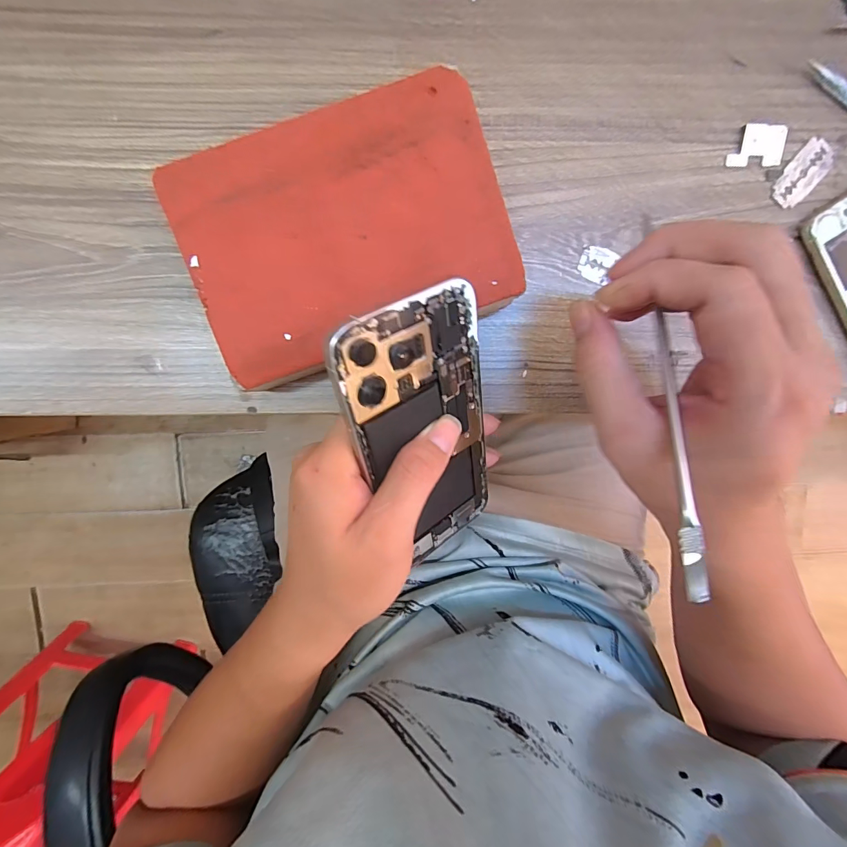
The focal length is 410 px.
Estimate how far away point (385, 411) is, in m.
0.21
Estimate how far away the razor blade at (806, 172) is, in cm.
24.5
